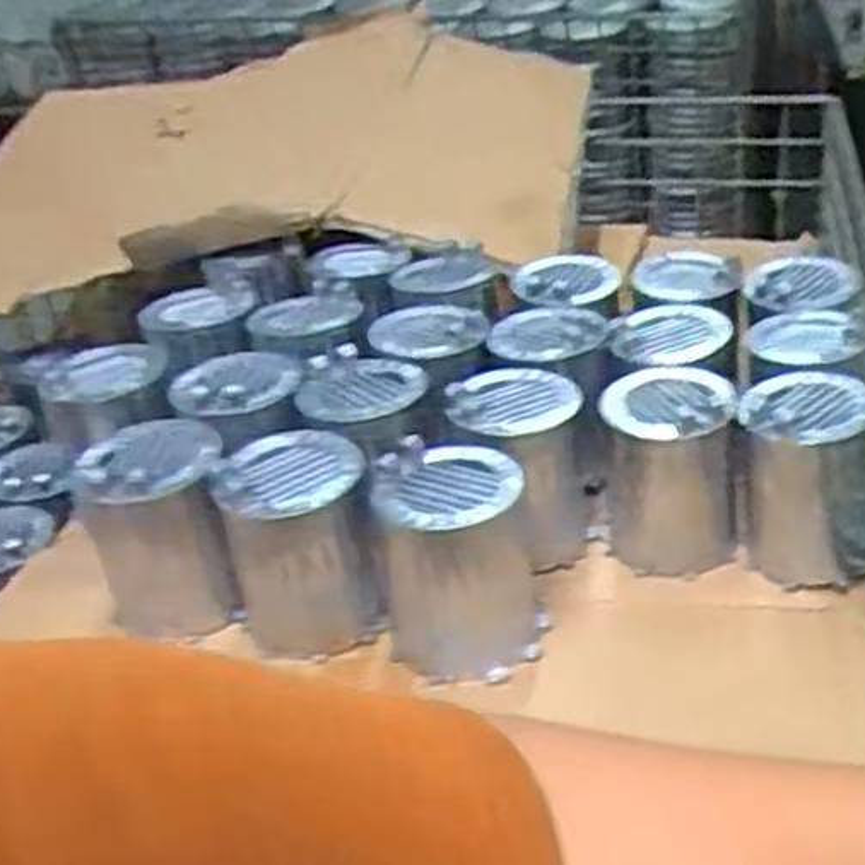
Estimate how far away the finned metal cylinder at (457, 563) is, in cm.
70.0
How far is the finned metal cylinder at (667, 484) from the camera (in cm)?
78.3
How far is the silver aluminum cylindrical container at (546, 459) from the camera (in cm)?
77.4
